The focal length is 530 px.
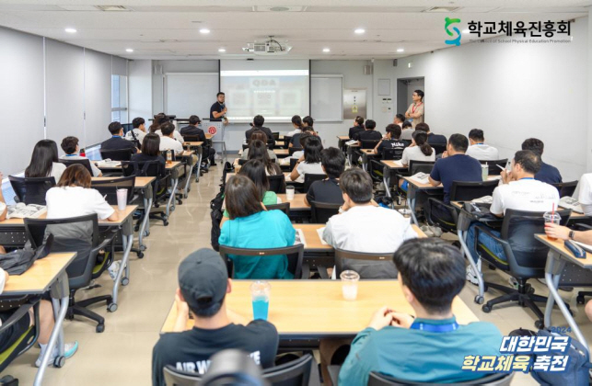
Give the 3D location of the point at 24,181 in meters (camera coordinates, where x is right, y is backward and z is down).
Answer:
(-2.45, -4.82, -0.10)

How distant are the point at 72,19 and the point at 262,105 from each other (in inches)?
324

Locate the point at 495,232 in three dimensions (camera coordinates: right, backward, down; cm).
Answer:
(164, -439, 32)

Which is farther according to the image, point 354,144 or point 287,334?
point 354,144

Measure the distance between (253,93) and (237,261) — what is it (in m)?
12.8

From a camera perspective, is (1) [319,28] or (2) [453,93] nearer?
(1) [319,28]

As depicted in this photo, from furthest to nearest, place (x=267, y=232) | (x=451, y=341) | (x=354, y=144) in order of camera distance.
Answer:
(x=354, y=144) → (x=267, y=232) → (x=451, y=341)

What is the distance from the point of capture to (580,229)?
396 cm

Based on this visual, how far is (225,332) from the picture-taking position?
174cm

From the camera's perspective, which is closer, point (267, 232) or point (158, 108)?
point (267, 232)

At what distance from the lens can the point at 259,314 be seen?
2268mm

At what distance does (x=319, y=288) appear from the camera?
8.68ft

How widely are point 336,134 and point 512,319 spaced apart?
40.5 ft

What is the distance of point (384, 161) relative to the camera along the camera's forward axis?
7.79 meters

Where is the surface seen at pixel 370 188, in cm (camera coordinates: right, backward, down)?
(44, -318, -2)

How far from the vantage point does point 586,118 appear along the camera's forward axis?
6789 millimetres

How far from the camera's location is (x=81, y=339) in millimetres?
3807

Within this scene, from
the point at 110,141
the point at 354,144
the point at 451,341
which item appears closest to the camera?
the point at 451,341

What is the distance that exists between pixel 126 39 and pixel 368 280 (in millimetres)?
9134

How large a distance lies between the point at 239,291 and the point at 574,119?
20.1 ft

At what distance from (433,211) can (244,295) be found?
3.47 m

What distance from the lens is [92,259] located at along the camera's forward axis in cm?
375

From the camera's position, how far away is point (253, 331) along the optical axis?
1.81m
